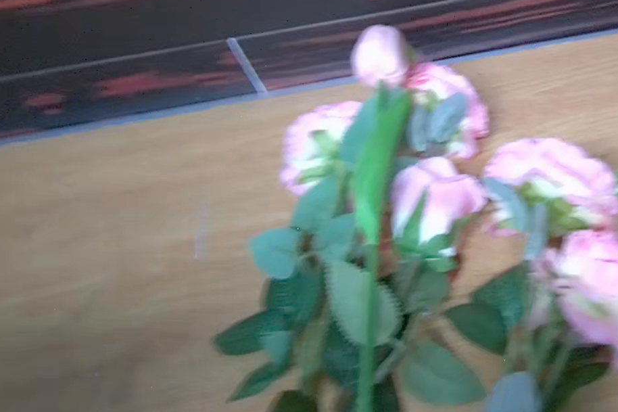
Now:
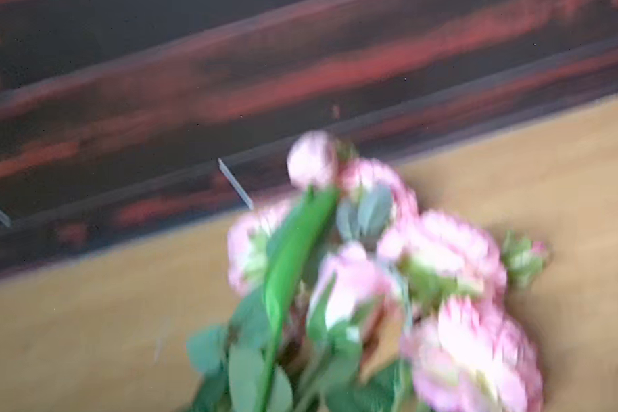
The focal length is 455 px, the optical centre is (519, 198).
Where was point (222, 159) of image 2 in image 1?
[236, 39]
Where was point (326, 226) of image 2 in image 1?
[401, 134]
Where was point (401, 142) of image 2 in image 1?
[440, 40]
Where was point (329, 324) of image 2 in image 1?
[423, 240]
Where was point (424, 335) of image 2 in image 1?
[551, 264]
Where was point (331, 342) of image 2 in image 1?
[423, 258]
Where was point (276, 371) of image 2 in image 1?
[379, 286]
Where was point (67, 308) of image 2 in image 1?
[65, 192]
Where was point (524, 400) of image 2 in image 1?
out of view
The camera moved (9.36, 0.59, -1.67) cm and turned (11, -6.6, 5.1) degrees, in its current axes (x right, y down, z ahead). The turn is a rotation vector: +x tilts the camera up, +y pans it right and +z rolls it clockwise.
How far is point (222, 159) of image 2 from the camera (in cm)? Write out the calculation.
In image 1: (236, 39)
Lens distortion: small, but non-square pixels can throw off triangulation
Depth ≈ 47.1 cm
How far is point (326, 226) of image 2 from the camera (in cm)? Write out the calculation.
In image 1: (401, 134)
Lens distortion: small
Without the rotation = (401, 134) rotated by (-11, 6.6, -5.1) degrees = (455, 230)
Parallax in x = 455 − 326 = 129 px
Pixels from centre = 455 − 519 = -64 px
Depth = (focal length × move right − pixels from centre × move ahead) / parallax = (455 × 9.36 − (-64) × (-1.67)) / 129 = (4258.8 − 106.88) / 129 = 4151.92 / 129 = 32.2 cm
